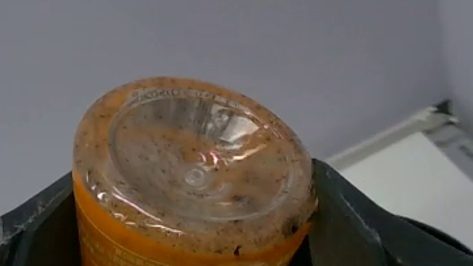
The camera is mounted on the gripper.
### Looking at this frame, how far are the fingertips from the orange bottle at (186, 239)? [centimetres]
5.0

